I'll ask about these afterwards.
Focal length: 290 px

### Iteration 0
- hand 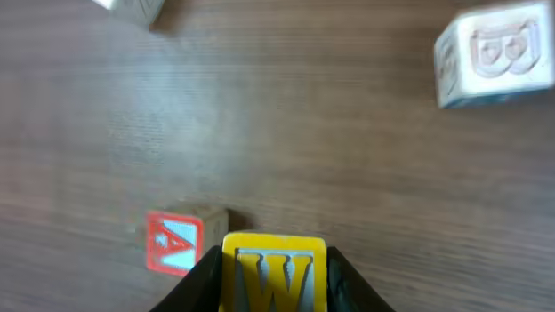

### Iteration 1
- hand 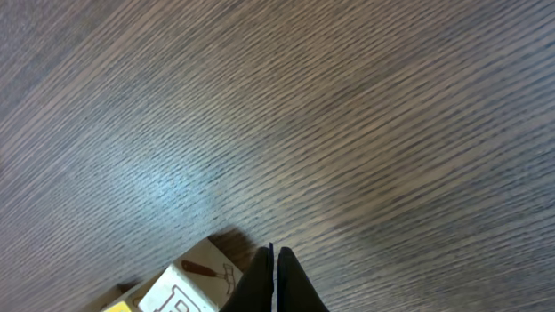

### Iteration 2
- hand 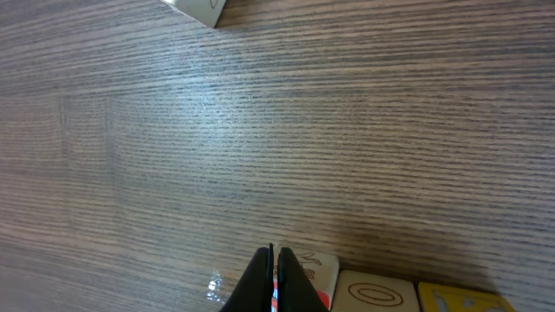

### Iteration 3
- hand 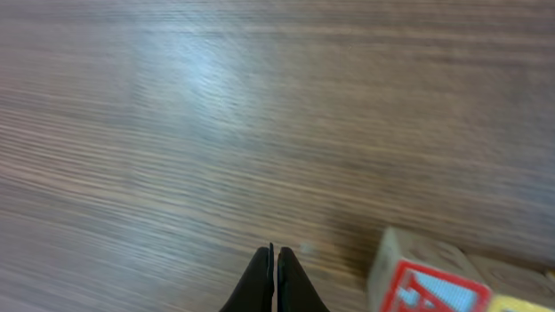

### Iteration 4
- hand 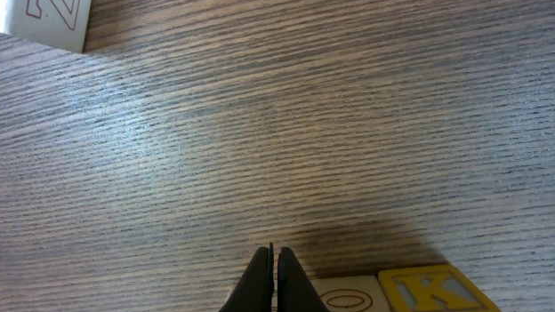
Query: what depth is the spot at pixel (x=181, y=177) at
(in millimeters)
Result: 115 millimetres.
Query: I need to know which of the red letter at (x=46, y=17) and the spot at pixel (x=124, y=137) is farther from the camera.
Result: The spot at pixel (x=124, y=137).
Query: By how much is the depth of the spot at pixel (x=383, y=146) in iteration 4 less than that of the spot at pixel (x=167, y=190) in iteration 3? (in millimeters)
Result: 45 millimetres.
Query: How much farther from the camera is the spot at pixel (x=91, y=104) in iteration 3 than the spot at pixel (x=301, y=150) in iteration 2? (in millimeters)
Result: 32 millimetres.
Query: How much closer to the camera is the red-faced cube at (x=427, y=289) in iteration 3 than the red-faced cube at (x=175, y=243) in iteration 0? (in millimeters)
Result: 42 millimetres.
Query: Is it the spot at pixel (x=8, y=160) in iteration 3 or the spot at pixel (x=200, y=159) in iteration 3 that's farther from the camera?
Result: The spot at pixel (x=8, y=160) in iteration 3.
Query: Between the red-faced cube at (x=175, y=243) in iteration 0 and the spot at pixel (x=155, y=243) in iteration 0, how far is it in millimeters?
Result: 12 millimetres.
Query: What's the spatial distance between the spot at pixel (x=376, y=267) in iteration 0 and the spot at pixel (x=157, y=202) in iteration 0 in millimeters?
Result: 130 millimetres.
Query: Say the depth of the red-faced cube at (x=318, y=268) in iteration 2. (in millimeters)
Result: 116 millimetres.
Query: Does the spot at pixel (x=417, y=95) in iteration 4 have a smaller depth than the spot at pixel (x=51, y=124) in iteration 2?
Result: Yes.
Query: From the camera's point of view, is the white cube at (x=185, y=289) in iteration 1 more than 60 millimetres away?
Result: Yes.
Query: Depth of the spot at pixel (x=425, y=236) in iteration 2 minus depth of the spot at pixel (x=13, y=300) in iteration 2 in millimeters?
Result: -89 millimetres.
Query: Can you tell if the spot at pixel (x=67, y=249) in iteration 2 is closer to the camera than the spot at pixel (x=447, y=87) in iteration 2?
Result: No.
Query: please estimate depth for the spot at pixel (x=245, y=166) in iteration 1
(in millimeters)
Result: 135 millimetres.
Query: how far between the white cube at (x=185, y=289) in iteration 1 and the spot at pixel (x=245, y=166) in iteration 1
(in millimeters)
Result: 57 millimetres.
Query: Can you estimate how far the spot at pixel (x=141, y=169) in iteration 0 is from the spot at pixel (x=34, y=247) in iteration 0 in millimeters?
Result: 106 millimetres.
